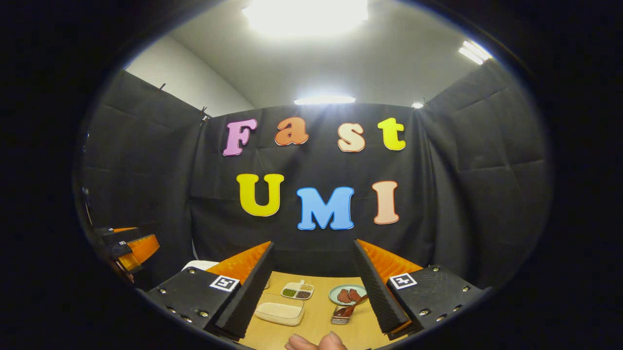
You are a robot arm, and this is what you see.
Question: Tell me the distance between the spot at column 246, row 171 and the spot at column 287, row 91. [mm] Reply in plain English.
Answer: It's about 2294 millimetres.

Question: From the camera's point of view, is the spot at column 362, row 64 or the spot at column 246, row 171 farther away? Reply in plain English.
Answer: The more distant is the spot at column 362, row 64.

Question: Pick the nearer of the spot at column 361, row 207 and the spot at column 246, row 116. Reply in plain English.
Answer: Pretty sure it's the spot at column 361, row 207.

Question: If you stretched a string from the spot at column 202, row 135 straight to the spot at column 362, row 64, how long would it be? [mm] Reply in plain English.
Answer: Roughly 2353 millimetres.

